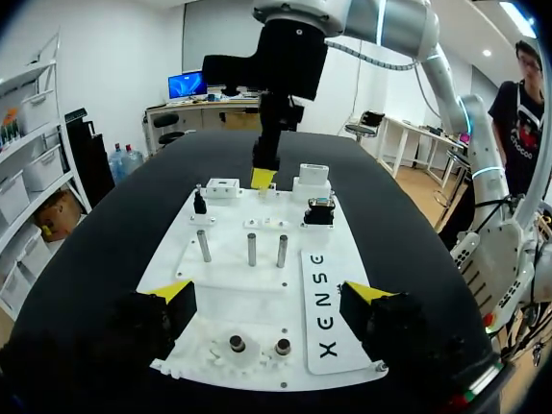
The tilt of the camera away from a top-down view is 56 degrees.
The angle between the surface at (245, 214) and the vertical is 89 degrees.
